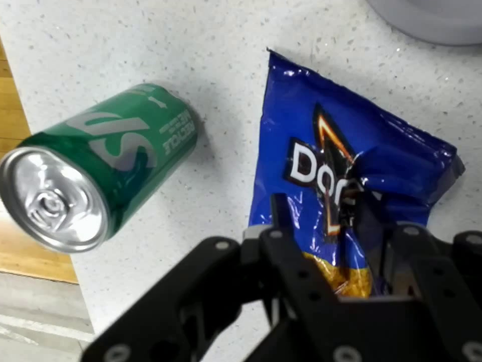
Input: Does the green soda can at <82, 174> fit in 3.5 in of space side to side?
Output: yep
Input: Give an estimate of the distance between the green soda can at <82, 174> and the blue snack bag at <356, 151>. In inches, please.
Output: 5 in
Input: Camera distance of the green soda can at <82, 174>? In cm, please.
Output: It's 15 cm away.
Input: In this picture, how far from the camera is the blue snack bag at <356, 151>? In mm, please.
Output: 167 mm.
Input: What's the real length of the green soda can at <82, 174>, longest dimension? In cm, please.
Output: It measures roughly 11 cm.
